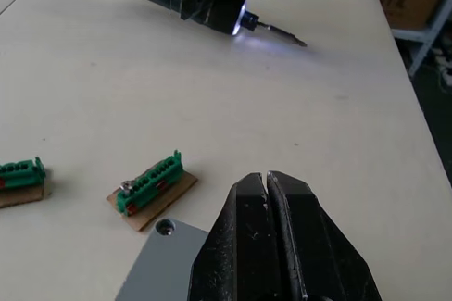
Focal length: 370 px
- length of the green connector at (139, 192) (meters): 0.046
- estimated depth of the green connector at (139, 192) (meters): 0.209
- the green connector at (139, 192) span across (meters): 0.015
